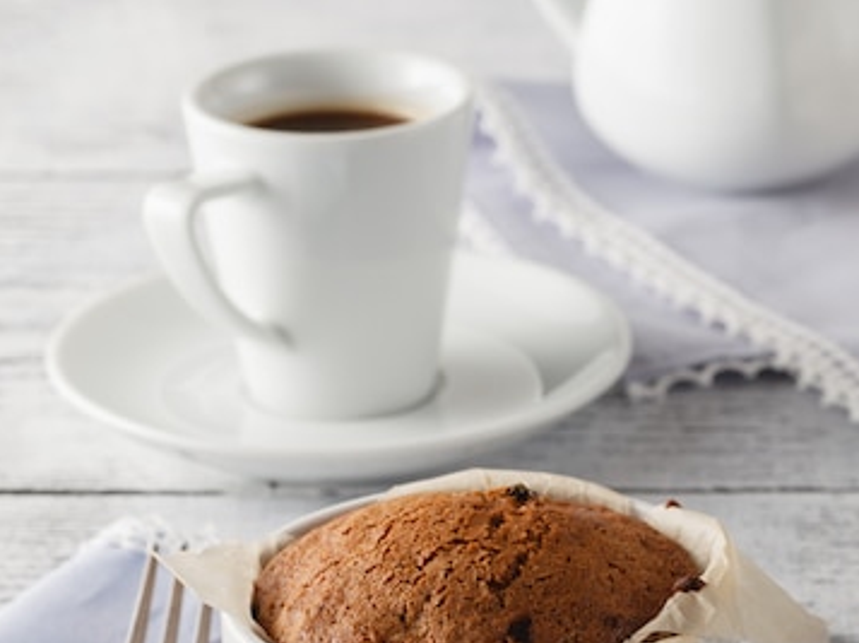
(1) camera to the white saucer seen at (470, 413) distance pls
Solution: Somewhere near 0.827 m.
(2) I need the length of the white saucer seen at (470, 413).
Solution: 0.142 m.
